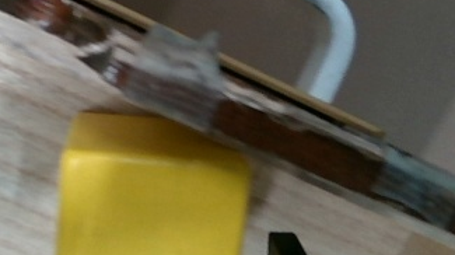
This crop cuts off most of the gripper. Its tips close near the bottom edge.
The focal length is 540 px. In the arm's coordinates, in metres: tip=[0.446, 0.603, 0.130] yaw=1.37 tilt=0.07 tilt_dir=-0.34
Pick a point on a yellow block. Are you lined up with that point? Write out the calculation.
Yellow block: at (149, 224)
Going straight down, the gripper lands at: (113, 245)
Offset right in the image ≈ 0.011 m
Offset up in the image ≈ 0.010 m
Image right, in the arm's axes = (cos(yaw), sin(yaw)) = (cos(1.37), sin(1.37)) = (0.199, 0.980)
Image up, in the arm's axes = (-sin(yaw), cos(yaw)) = (-0.980, 0.199)
Move = offset right × image right + offset up × image up = 0.011 × (0.199, 0.980) + 0.010 × (-0.980, 0.199) = (-0.008, 0.013) m
Goal = tip + move = (0.446, 0.603) + (-0.008, 0.013) = (0.438, 0.616) m
Distance to move = √((-0.008)² + 0.013²) = 0.015 m
Lined up (within 0.02 m)? 0.015 < 0.02, so yes
